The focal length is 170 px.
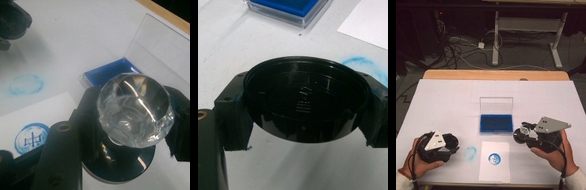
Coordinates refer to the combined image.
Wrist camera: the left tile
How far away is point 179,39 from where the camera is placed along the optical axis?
0.759 ft

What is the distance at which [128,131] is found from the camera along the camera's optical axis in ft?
0.26

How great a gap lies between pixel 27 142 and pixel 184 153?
7.46 inches

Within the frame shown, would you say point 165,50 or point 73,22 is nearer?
point 165,50

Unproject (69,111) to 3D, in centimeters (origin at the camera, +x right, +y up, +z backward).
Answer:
(-3.5, -2.3, -24.9)

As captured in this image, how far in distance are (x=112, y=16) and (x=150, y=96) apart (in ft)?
1.37

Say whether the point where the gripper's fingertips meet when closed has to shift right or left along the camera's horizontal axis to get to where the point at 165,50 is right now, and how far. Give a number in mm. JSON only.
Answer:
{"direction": "right", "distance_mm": 84}

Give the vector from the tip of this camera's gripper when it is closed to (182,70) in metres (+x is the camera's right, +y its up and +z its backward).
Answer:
(0.104, 0.043, -0.126)

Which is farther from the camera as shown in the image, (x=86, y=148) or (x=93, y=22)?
(x=93, y=22)

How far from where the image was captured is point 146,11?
18.86 inches

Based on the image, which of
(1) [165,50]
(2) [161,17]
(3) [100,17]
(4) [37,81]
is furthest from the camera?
(2) [161,17]

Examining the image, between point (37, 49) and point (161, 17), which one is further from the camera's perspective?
point (161, 17)

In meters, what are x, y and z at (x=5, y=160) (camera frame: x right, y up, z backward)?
(-0.029, -0.022, -0.061)

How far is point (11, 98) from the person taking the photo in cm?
26.1

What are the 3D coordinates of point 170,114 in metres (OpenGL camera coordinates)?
(0.036, -0.009, -0.078)

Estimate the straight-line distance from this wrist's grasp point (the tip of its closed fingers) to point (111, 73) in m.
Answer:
0.18

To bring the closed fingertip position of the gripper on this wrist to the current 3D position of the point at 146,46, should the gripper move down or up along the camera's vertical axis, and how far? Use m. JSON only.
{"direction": "up", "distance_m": 0.086}

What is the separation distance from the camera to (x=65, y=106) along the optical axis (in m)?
0.25

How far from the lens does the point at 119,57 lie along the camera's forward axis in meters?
0.33

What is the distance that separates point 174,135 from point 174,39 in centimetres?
20.2

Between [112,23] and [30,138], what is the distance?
12.93 inches

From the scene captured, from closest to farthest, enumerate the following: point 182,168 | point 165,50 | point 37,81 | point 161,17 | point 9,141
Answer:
point 182,168 < point 9,141 < point 165,50 < point 37,81 < point 161,17

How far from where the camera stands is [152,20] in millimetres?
257

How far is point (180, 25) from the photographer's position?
0.47 meters

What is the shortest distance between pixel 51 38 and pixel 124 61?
16.1cm

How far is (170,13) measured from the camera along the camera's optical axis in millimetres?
522

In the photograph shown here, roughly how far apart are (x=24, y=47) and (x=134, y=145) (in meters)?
0.32
